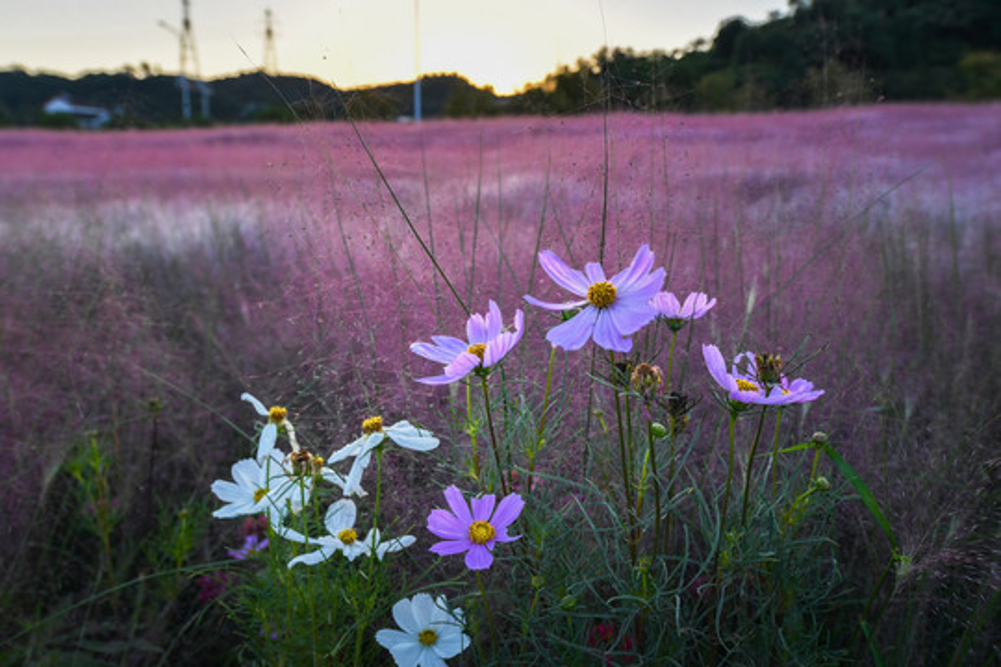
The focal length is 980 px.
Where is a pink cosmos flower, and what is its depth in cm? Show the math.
Location: (603, 301)
Edges: (529, 302), (662, 284)
Size in the image = √((662 - 529)² + (302 - 284)²) = 134 px
Actual size ≈ 6.7 cm
Depth = focal length · actual size / size in the image = 980 · 6.7 / 134 = 49.0 cm
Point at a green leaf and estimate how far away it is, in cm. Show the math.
Location: (862, 493)
Edges: (827, 445), (898, 551)
Size in the image = √((898 - 827)² + (551 - 445)²) = 128 px
Actual size ≈ 6.6 cm
Depth = focal length · actual size / size in the image = 980 · 6.6 / 128 = 50.5 cm
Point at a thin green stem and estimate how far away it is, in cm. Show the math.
Location: (623, 456)
Edges: (612, 352), (634, 564)
Size in the image = √((634 - 612)² + (564 - 352)²) = 213 px
Actual size ≈ 11.5 cm
Depth = focal length · actual size / size in the image = 980 · 11.5 / 213 = 52.9 cm
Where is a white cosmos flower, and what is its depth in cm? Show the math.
Location: (343, 538)
Edges: (275, 530), (414, 538)
Size in the image = √((414 - 275)² + (538 - 530)²) = 139 px
Actual size ≈ 8.2 cm
Depth = focal length · actual size / size in the image = 980 · 8.2 / 139 = 57.8 cm
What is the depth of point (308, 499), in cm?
58.4
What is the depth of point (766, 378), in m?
0.502
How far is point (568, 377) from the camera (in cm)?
74.0
